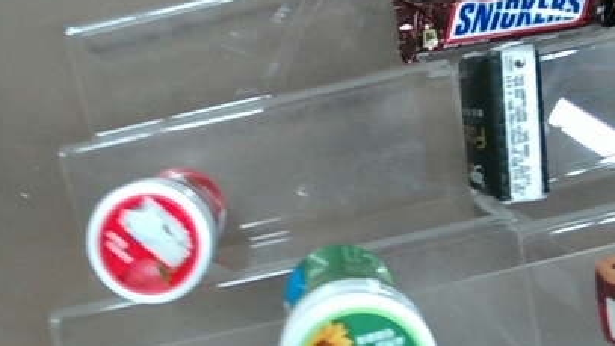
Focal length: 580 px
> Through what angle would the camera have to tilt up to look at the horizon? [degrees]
85
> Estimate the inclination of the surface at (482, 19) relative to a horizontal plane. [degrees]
5
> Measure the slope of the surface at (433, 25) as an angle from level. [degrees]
26
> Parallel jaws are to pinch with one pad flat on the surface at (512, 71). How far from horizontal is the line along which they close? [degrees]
86
